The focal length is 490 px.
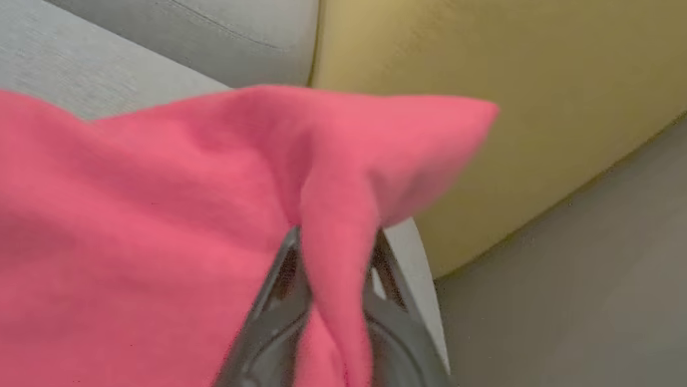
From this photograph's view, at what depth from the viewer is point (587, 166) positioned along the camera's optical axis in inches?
20.72

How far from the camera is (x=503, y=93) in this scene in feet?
1.502

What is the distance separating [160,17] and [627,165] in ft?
1.696

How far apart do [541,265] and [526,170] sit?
14.0cm

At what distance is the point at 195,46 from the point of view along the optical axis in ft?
1.557

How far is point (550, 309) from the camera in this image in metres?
0.567

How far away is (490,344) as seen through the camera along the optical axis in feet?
2.031

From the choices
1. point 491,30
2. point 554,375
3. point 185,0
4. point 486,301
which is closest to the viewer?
point 491,30

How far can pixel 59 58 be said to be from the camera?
30.7 centimetres

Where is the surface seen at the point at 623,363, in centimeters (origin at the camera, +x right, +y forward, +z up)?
(27.3, 48.0, -16.6)

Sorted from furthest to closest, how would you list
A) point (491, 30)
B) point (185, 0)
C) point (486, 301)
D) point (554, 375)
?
point (486, 301)
point (554, 375)
point (185, 0)
point (491, 30)

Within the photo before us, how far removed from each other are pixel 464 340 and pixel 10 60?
587 mm

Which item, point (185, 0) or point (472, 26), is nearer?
point (472, 26)

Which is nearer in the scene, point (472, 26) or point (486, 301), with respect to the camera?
point (472, 26)

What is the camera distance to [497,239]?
2.026ft

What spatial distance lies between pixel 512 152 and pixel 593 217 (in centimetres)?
14.5

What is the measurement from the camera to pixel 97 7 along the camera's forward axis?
1.428ft

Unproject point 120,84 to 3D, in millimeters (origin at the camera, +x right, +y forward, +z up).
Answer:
(-151, 328, 74)

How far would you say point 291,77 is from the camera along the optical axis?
1.769 ft

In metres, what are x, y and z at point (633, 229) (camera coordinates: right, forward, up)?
(0.304, 0.520, -0.038)

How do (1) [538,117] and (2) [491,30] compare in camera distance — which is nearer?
(2) [491,30]

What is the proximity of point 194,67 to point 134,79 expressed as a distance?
14.7cm

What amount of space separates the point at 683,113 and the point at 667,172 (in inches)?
2.64
